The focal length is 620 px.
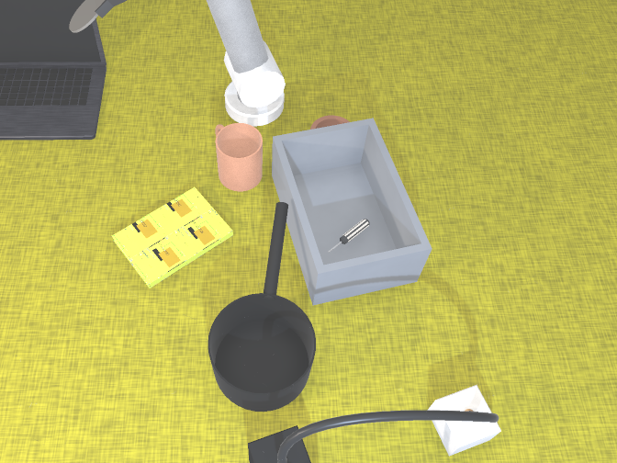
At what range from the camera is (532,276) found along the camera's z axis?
1.181 meters

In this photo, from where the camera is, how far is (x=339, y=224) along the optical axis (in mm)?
1211

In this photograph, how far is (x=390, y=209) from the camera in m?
1.177

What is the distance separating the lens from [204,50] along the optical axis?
57.08 inches

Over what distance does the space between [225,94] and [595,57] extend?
88.4 centimetres

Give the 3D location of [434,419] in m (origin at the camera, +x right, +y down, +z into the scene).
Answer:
(0.159, 0.237, 0.796)

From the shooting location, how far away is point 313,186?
4.123 ft

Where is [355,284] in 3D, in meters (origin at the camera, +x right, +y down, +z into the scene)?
(0.082, 0.092, 1.094)

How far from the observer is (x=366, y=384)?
1049mm

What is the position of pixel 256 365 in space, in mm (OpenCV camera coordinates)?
(-88, 226, 1049)

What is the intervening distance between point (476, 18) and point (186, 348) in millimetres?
1082

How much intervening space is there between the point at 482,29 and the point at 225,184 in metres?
0.774

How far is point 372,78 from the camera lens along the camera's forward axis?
143.2 centimetres

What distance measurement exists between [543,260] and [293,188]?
49.7 centimetres

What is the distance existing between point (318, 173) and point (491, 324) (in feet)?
1.455

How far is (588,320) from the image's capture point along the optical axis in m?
1.141

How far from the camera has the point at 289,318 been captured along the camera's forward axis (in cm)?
106.0
